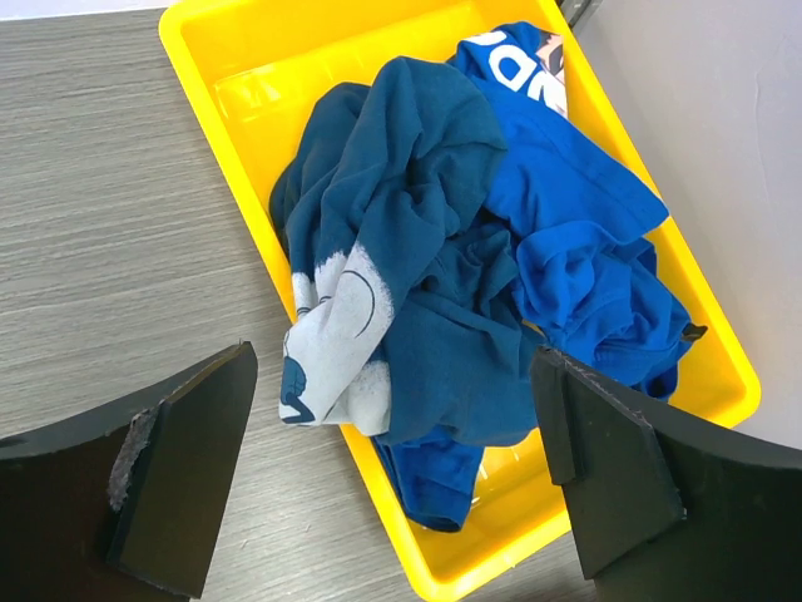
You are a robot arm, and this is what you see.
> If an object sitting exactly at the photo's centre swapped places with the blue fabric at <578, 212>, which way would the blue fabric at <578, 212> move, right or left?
Left
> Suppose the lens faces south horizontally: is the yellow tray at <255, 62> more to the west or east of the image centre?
East
